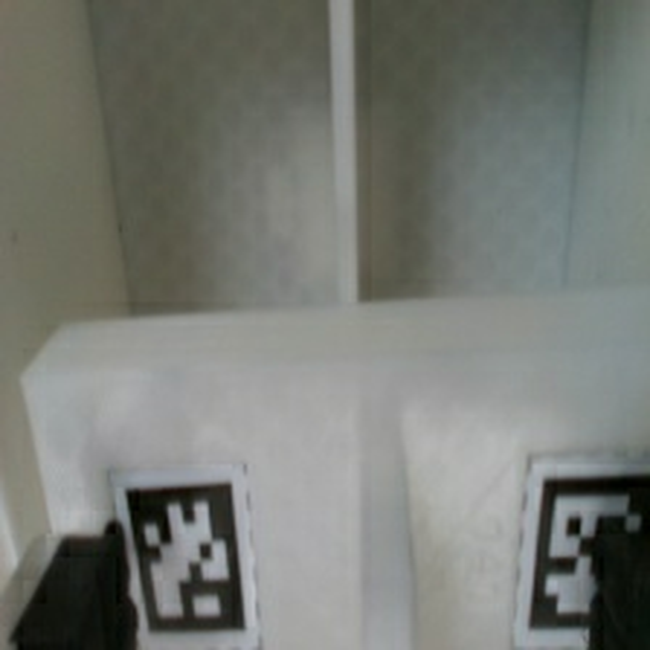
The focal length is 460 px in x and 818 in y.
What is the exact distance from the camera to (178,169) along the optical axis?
126 millimetres

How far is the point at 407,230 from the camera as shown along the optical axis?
0.420 ft

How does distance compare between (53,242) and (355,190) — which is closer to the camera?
(355,190)

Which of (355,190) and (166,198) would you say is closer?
(355,190)

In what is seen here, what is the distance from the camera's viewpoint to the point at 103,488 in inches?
2.87

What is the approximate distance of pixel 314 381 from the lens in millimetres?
77

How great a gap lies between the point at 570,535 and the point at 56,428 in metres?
0.080

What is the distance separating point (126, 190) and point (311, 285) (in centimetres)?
5.3

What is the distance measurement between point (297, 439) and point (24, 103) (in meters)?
0.071

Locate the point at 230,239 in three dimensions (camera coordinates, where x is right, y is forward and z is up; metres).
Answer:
(-0.028, 0.129, 0.013)

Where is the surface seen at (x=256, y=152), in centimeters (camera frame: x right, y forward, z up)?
(-2.0, 12.3, 2.5)

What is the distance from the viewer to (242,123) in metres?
0.122

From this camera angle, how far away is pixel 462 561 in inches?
3.30

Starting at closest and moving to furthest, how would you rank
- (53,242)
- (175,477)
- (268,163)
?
(175,477) < (53,242) < (268,163)

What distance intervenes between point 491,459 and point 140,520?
0.193 feet

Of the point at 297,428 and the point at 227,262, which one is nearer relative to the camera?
the point at 297,428

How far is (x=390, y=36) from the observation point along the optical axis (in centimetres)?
11.6

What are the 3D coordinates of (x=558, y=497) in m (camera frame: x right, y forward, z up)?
(0.035, 0.071, -0.015)

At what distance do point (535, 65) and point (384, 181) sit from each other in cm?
4.1

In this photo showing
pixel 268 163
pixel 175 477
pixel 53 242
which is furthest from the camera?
pixel 268 163

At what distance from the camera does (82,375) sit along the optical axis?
0.225 feet

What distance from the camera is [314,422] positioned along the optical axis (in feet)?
0.260
